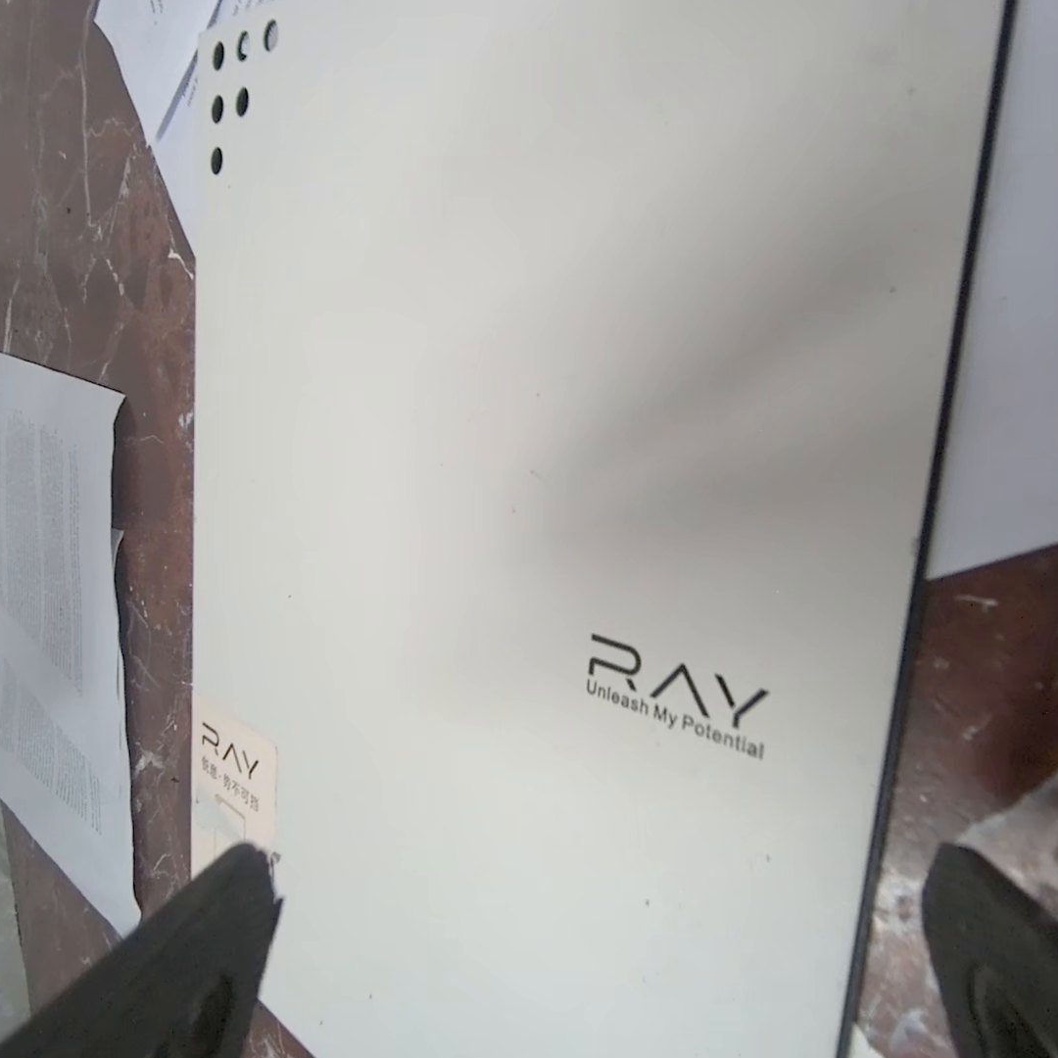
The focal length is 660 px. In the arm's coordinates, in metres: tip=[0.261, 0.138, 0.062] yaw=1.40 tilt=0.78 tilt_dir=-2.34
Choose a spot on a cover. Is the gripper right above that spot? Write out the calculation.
Cover: at (540, 415)
Spot straight below the gripper: (740, 753)
Gap right in the picture: about -0.051 m
Gap up in the picture: about 0.064 m
Picture right, in the arm's axes = (cos(yaw), sin(yaw)) = (cos(1.40), sin(1.40)) = (0.170, 0.985)
Picture up, in the arm's axes = (-sin(yaw), cos(yaw)) = (-0.985, 0.170)
Move = gap right * picture right + gap up * picture up = -0.051 * (0.170, 0.985) + 0.064 * (-0.985, 0.170) = (-0.072, -0.039) m
New position = tip + move = (0.261, 0.138) + (-0.072, -0.039) = (0.189, 0.099) m
Distance to move = sqrt((-0.072)^2 + (-0.039)^2) = 0.082 m
Lined up (within 0.02 m)? 0.082 >= 0.02, so no
